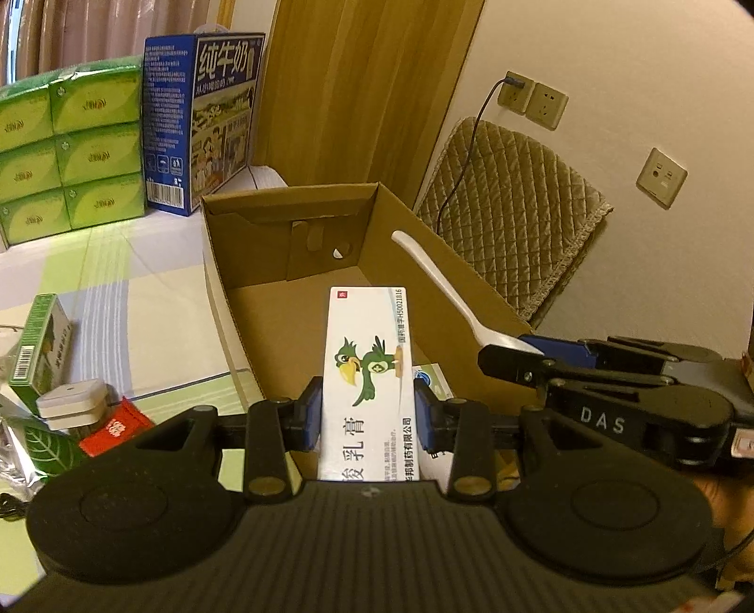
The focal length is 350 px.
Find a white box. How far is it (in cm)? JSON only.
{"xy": [367, 439], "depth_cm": 12.6}
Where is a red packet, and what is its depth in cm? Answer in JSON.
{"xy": [127, 422], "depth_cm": 23.0}
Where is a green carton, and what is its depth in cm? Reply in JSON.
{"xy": [95, 154], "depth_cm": 33.8}
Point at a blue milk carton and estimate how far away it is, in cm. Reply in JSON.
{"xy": [200, 79], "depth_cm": 36.0}
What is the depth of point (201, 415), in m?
0.087
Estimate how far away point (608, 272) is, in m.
0.601
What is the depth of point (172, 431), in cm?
7.8
